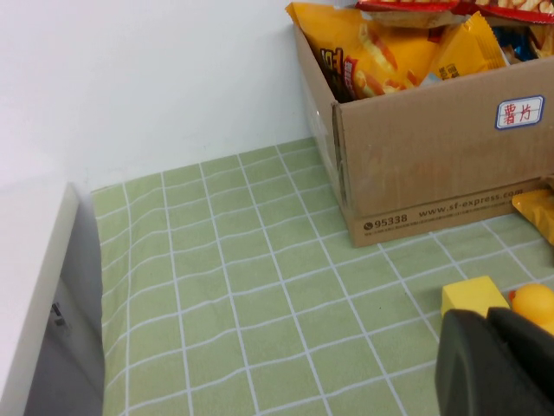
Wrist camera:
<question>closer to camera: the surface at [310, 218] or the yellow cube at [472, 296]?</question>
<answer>the yellow cube at [472, 296]</answer>
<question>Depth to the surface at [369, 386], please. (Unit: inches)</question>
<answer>approx. 15.6 inches</answer>
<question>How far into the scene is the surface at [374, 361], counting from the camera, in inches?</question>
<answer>approx. 16.2 inches</answer>
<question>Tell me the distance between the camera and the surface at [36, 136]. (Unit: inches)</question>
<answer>approx. 25.3 inches</answer>
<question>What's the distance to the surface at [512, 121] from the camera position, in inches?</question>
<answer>approx. 17.3 inches</answer>
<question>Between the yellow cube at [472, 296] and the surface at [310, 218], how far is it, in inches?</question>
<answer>approx. 8.4 inches</answer>
